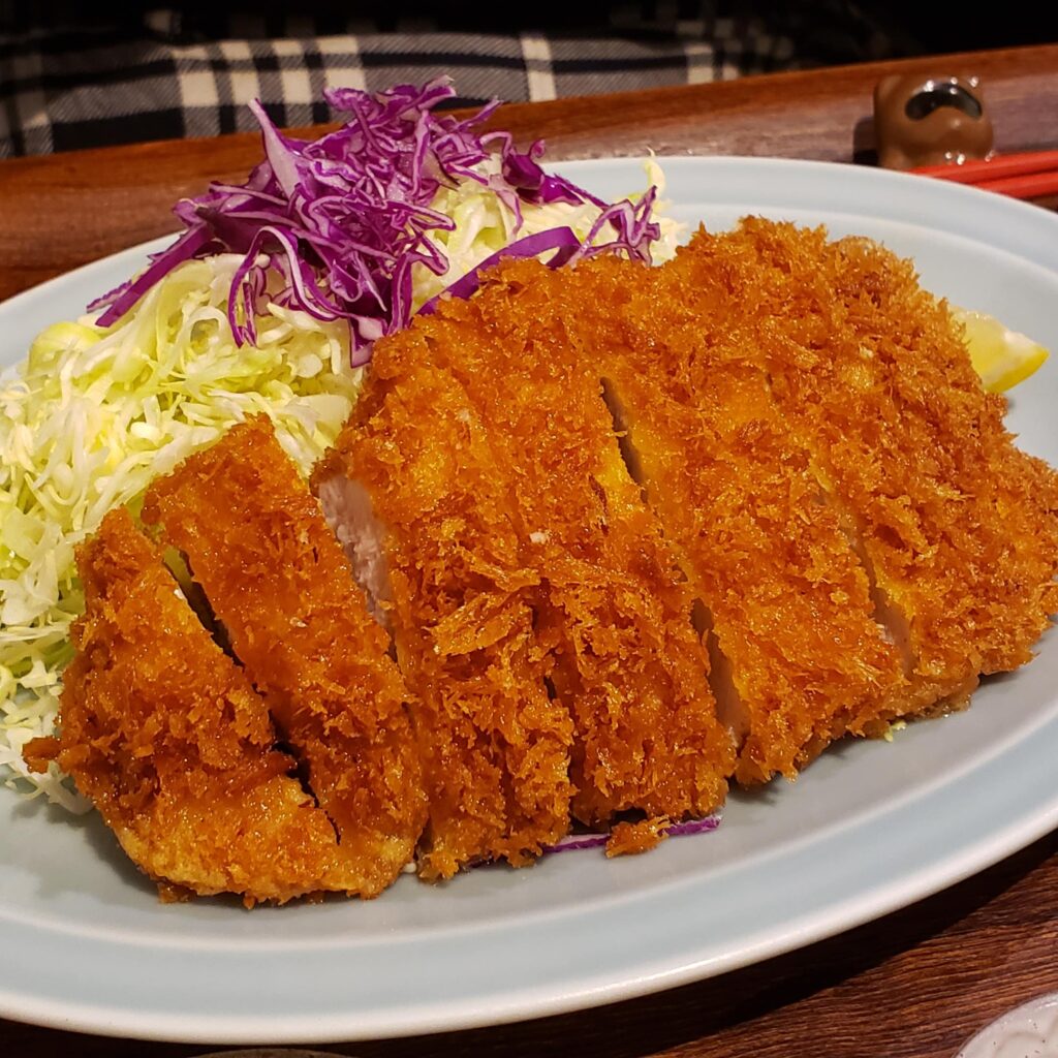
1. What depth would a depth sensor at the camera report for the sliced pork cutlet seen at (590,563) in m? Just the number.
0.286
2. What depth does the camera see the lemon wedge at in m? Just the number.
0.350
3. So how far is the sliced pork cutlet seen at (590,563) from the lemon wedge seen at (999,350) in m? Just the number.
0.125
